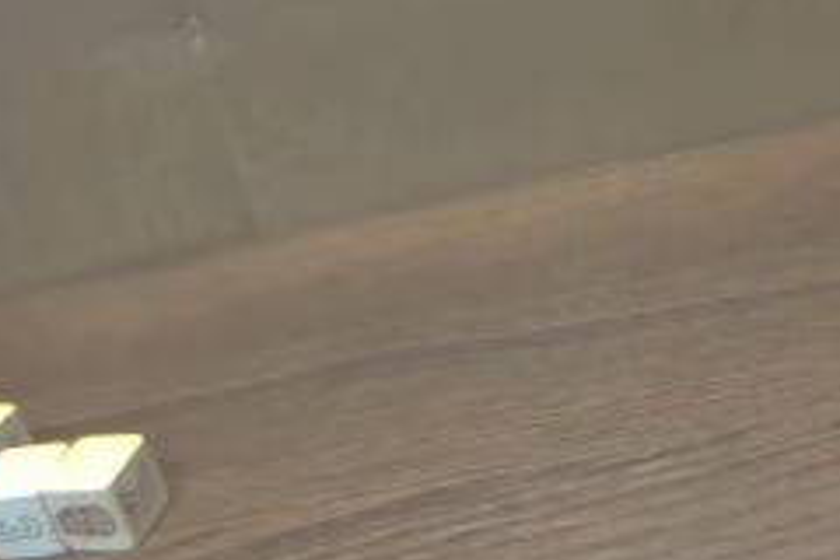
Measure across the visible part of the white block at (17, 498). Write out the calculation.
Physical size: about 4.0 cm
Endpoints: (17, 449), (17, 558)
Size in the image = 558 - 449 = 109 px
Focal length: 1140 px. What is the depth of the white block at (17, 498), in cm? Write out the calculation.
Depth = focal length * physical size / size in the image = 1140 * 4.0 / 109 = 41.8 cm
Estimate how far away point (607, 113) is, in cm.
62.1
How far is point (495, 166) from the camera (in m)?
0.64
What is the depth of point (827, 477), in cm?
37.1
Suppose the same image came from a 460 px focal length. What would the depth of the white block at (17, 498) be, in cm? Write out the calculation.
Depth = focal length * physical size / size in the image = 460 * 4.0 / 109 = 16.9 cm
